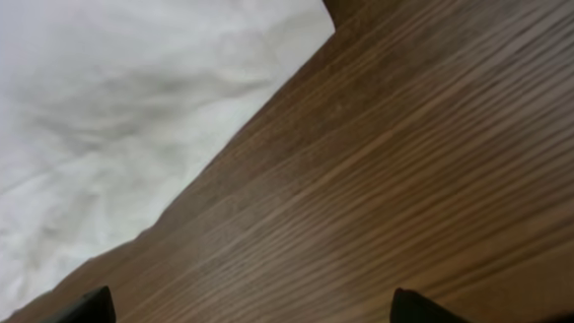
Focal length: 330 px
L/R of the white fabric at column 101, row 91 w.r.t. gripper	left
